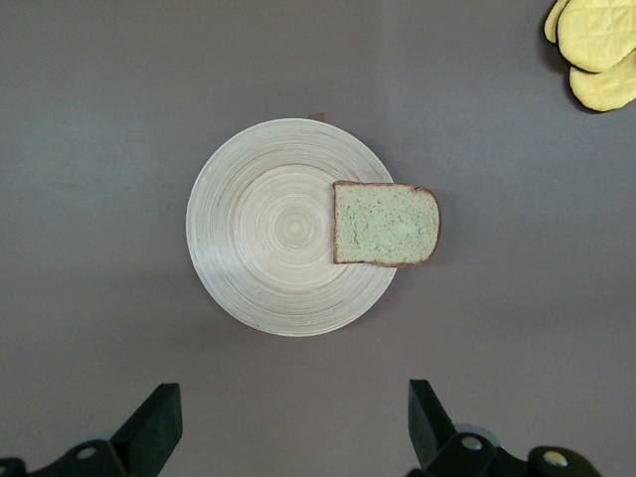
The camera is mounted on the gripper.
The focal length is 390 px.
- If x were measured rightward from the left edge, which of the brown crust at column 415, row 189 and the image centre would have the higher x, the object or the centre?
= the object
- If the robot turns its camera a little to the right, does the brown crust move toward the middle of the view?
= yes
